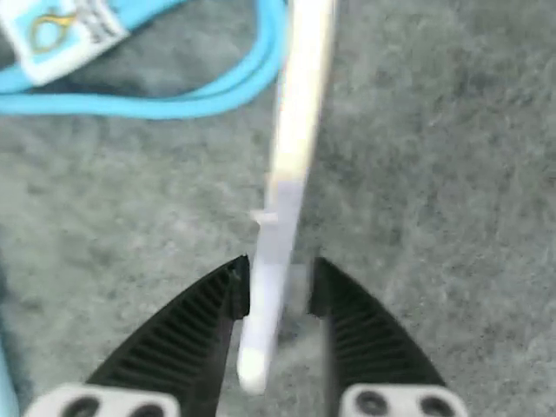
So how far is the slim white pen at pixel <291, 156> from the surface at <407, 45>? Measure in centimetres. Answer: 5.2
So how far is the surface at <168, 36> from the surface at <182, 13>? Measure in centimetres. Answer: 0.8
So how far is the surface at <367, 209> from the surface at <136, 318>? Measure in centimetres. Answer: 9.6
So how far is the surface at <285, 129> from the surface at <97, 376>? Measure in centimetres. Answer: 8.9
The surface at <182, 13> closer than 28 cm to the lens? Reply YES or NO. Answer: YES
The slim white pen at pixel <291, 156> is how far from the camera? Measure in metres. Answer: 0.135
